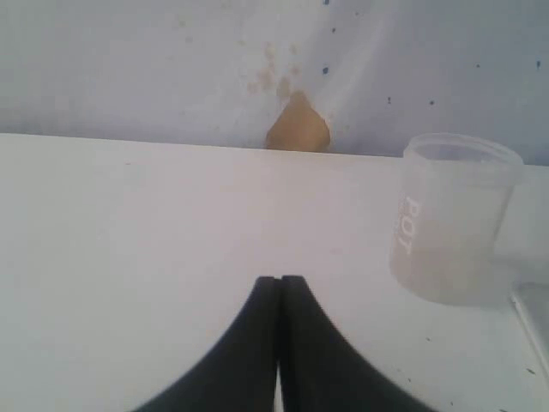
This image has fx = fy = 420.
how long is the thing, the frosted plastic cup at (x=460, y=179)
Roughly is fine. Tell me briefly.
Maybe 6 in.
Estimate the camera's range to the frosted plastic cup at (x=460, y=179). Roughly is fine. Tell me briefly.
Looks like 14 in.
